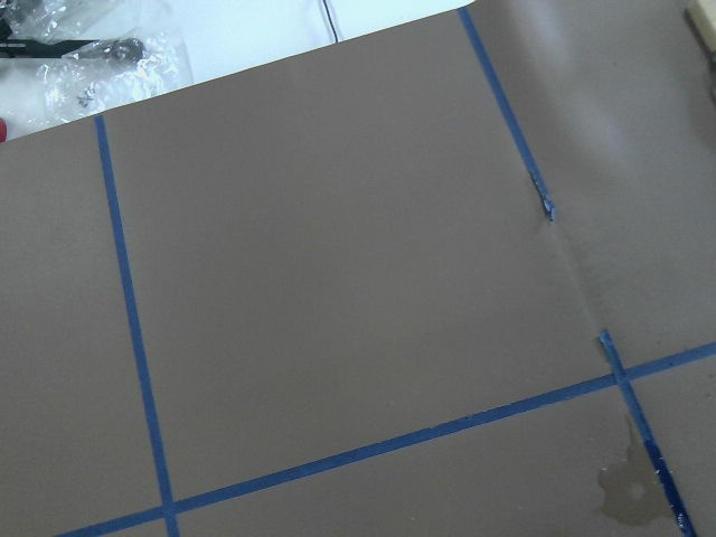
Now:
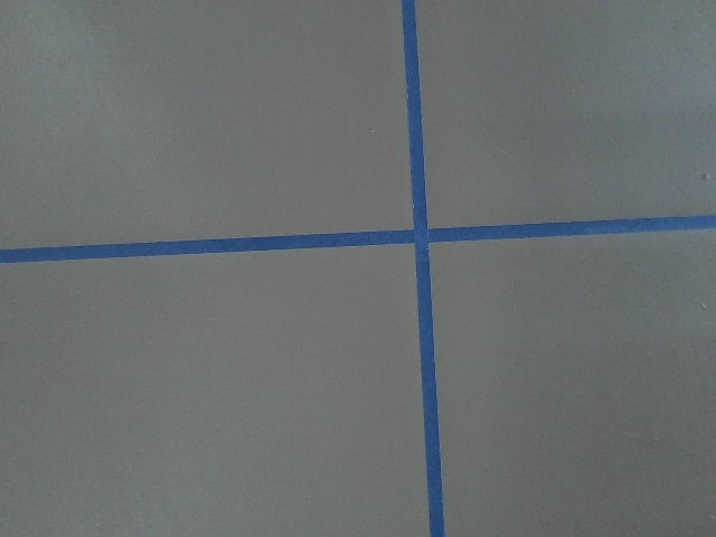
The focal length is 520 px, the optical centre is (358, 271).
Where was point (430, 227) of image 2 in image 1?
[175, 500]
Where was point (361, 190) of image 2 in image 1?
[117, 479]
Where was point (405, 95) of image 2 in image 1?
[143, 389]
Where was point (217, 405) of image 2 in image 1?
out of view
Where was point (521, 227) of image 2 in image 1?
[250, 482]
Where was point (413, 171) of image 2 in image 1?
[157, 453]
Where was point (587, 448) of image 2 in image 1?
out of view
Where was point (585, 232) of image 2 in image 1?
[303, 473]
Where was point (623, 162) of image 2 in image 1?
[323, 406]
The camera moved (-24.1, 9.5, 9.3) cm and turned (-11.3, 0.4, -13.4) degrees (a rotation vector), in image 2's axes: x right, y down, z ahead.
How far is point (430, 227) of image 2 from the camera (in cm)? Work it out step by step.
Same point in image 1: (175, 500)
Lens distortion: small
Corrected for the turn = (175, 500) rotated by (11.3, -0.4, 13.4) degrees = (147, 342)
Disparity in x = 147 - 430 = -283 px
Pixels from centre = 147 - 358 = -211 px
Depth = (focal length · move right - pixels from centre · move ahead) / disparity = (520 · (-24.1) - (-211) · 9.3) / (-283) = (-12532 - (-1962.3)) / (-283) = -10569.7 / (-283) = 37.3 cm
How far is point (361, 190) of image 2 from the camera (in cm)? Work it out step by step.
Same point in image 1: (117, 479)
Lens distortion: small
Corrected for the turn = (117, 479) rotated by (11.3, -0.4, 13.4) degrees = (95, 311)
Disparity in x = 95 - 361 = -266 px
Pixels from centre = 95 - 358 = -263 px
Depth = (focal length · move right - pixels from centre · move ahead) / disparity = (520 · (-24.1) - (-263) · 9.3) / (-266) = (-12532 - (-2445.9)) / (-266) = -10086.1 / (-266) = 37.9 cm
